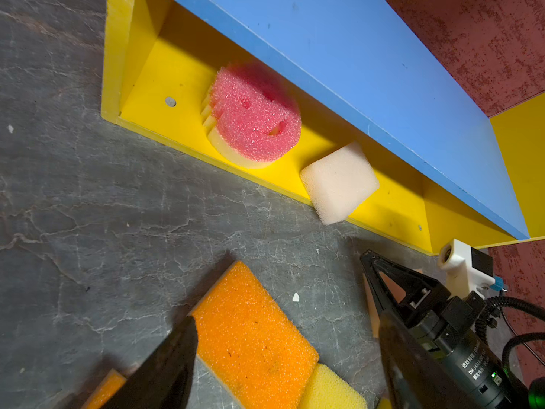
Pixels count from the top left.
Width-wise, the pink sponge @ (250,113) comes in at 0.10 m.
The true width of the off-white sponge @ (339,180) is 0.07 m.
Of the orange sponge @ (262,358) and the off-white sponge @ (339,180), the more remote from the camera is the off-white sponge.
